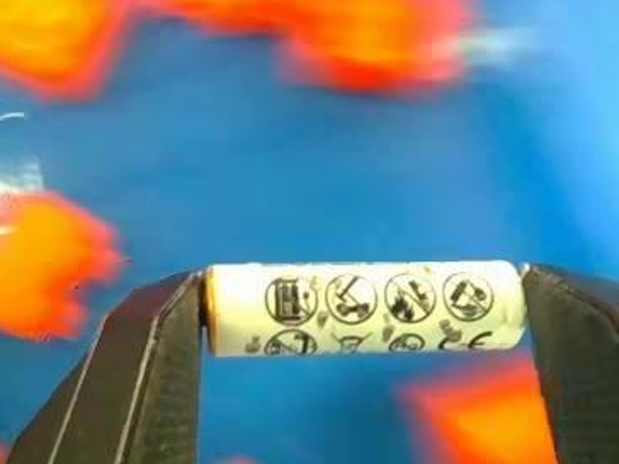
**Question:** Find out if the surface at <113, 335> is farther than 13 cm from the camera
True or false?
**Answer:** false

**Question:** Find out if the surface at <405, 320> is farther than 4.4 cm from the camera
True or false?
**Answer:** true

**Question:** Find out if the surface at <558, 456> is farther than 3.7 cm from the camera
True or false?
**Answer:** true

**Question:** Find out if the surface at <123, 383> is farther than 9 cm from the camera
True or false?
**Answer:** false

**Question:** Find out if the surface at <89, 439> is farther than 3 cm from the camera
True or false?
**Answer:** true

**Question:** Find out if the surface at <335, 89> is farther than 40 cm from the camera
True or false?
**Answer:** false

